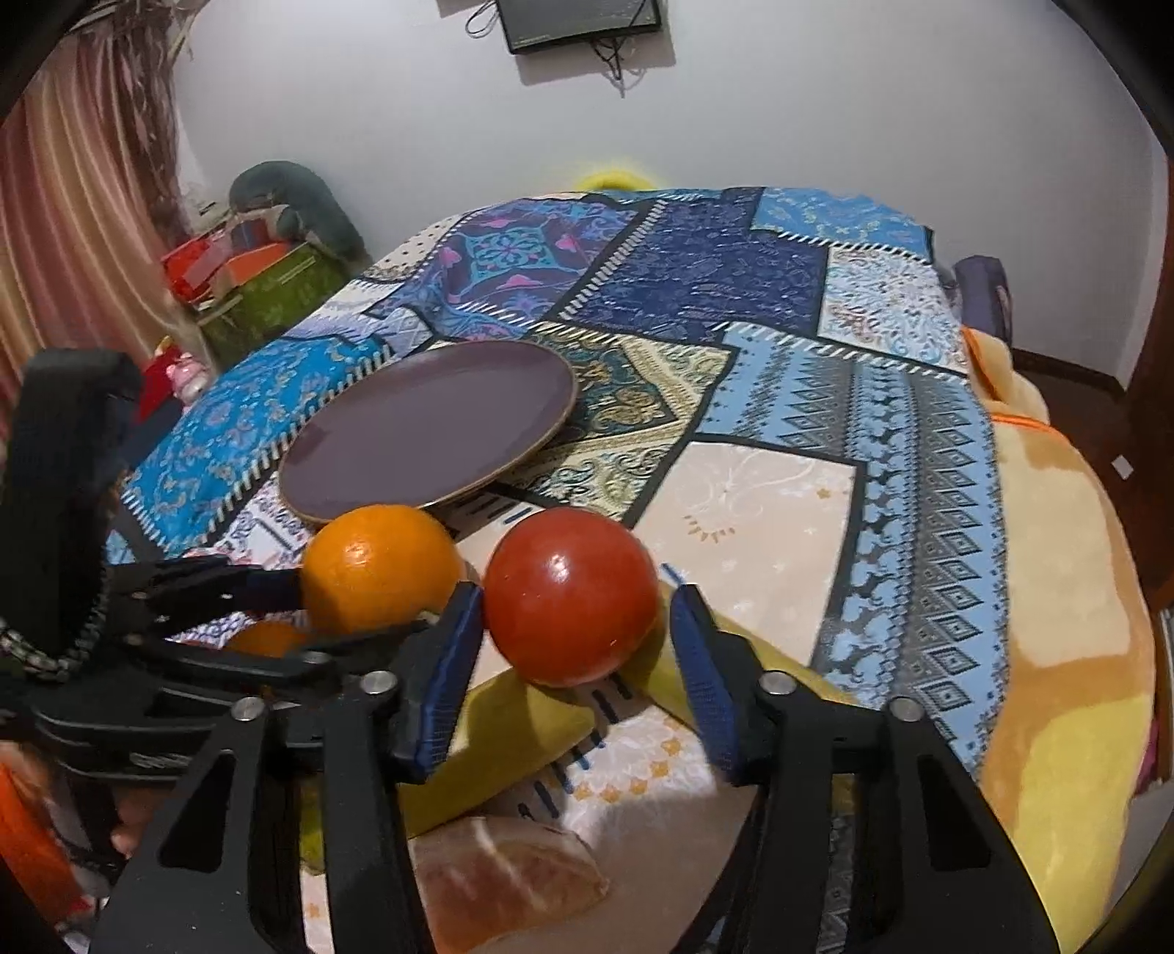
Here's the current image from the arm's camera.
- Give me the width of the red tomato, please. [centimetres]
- 4.5 cm
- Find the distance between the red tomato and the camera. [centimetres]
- 10.2 cm
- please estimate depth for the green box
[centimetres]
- 113.2 cm
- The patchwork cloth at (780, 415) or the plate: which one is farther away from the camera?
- The plate
